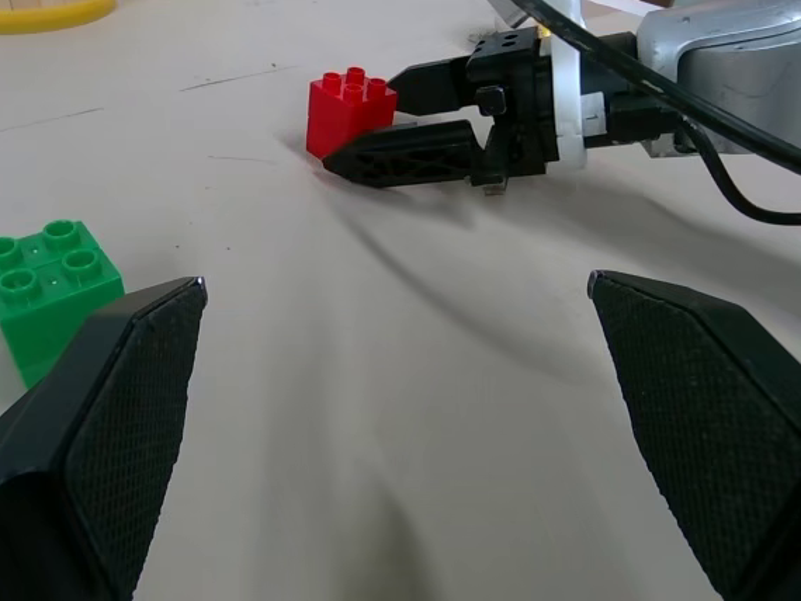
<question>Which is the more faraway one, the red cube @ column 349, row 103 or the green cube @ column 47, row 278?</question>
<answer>the red cube</answer>
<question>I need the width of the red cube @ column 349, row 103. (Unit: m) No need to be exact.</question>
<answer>about 0.04 meters</answer>
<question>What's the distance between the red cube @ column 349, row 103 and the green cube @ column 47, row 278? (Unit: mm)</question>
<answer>about 148 millimeters</answer>
